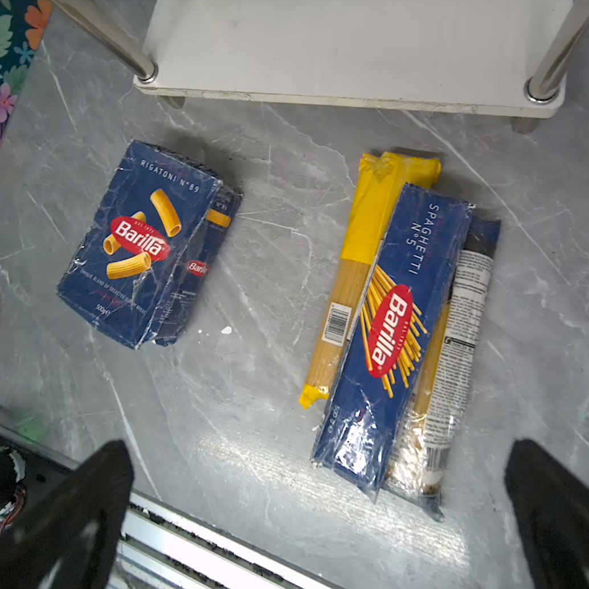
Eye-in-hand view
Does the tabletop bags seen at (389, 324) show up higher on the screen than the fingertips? Yes
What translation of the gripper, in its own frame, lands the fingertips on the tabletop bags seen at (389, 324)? 7.1cm right / 13.7cm down / 22.1cm forward
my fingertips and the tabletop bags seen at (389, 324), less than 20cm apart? No
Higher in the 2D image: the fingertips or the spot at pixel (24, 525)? The fingertips
